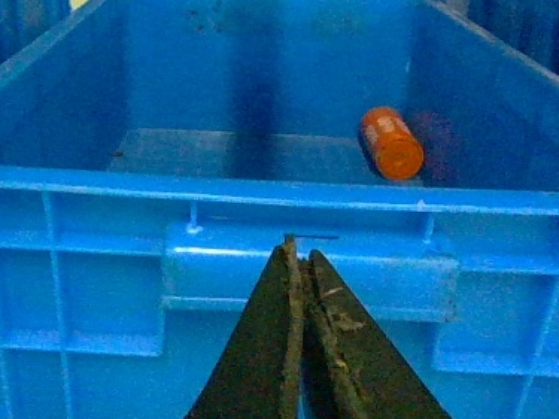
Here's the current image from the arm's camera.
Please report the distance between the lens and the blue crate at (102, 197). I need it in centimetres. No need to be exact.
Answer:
21 centimeters
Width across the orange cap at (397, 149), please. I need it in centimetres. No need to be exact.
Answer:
4 centimeters
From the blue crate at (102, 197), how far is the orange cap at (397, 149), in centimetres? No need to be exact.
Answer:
40 centimeters
